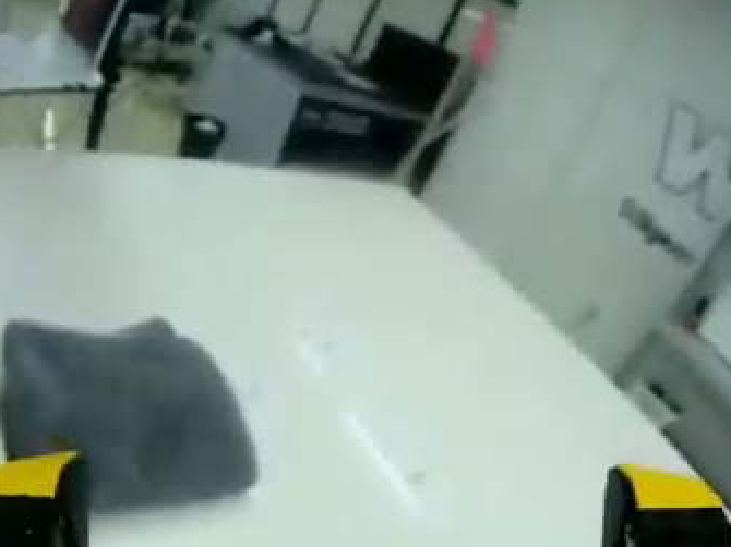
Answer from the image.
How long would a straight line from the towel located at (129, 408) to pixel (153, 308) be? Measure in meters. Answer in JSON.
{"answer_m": 0.20}
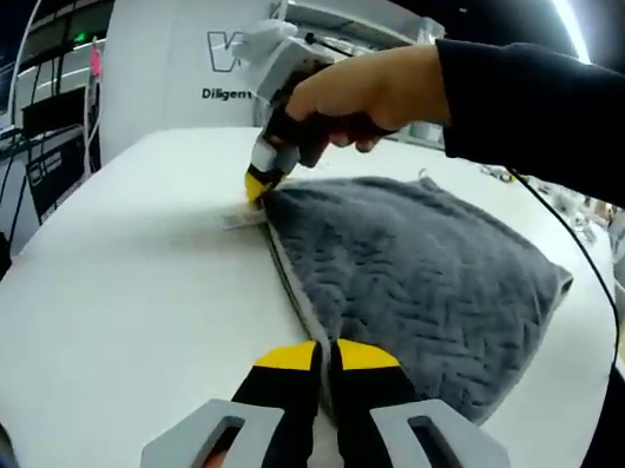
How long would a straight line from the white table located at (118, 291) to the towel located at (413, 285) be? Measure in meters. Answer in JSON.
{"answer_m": 0.22}
